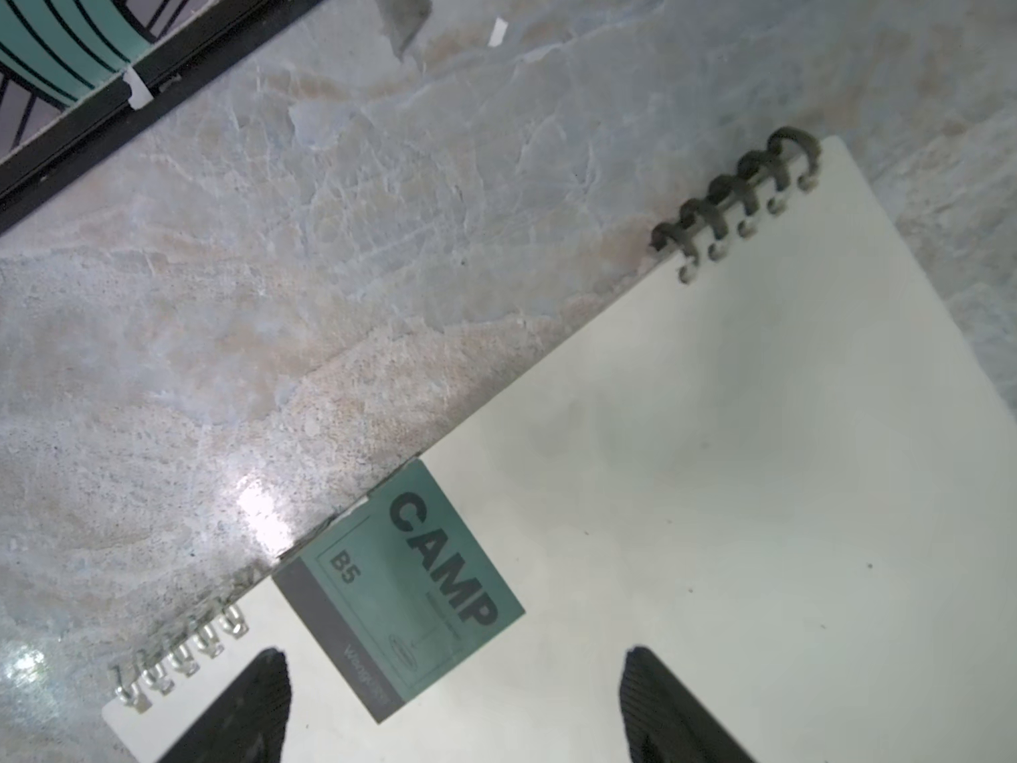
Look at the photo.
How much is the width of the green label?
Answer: 61mm
